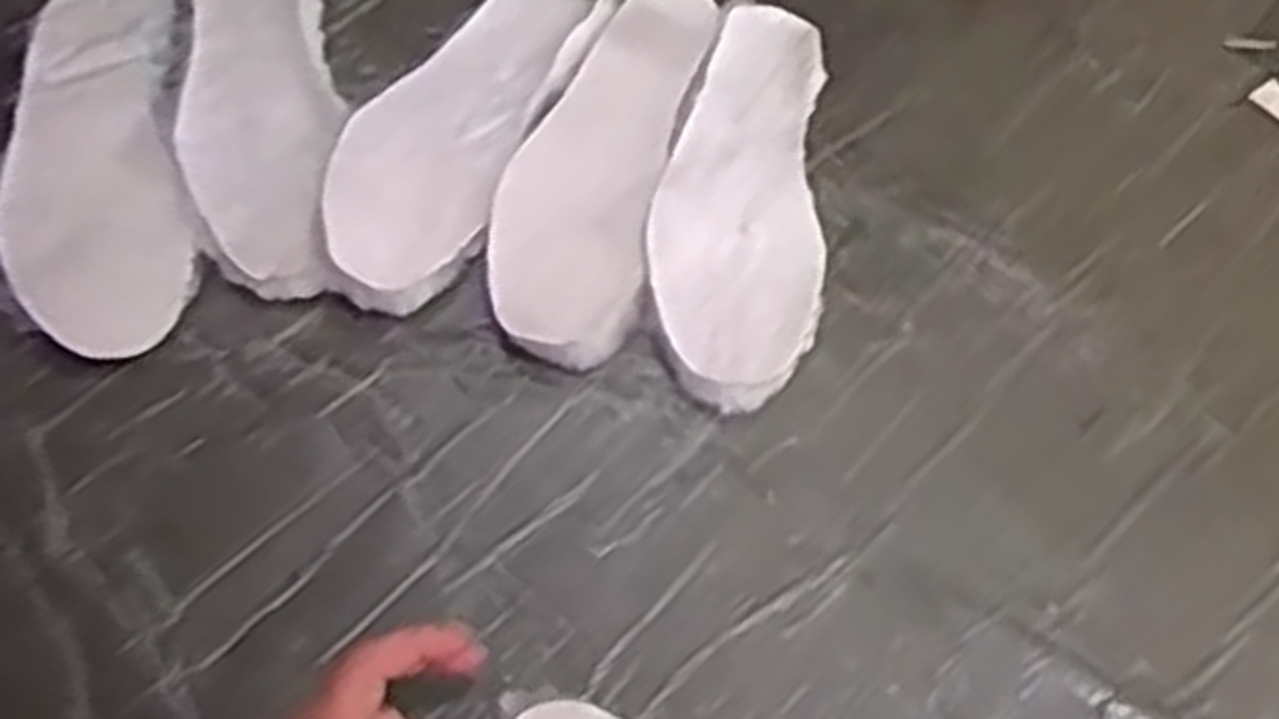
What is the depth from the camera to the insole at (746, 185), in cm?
75.7
